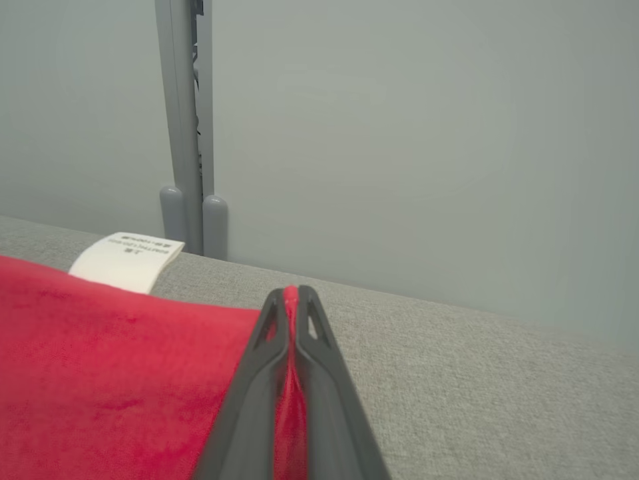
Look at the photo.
Query: Compute the depth of point 552,351 in camera coordinates.
Result: 216mm.
Query: So how much further back is point 512,265 than point 290,117, then?
Result: 94mm.
Query: Point 70,54 or point 428,417, which one's closer?
Result: Point 428,417.
Query: Does point 360,79 sit beyond the 600mm mark from the camera?
Result: No.
Query: What's the depth of point 450,336 in this frame?
Result: 206mm.
Query: Give an estimate of the distance between point 428,417 and point 290,117.
Result: 376mm.
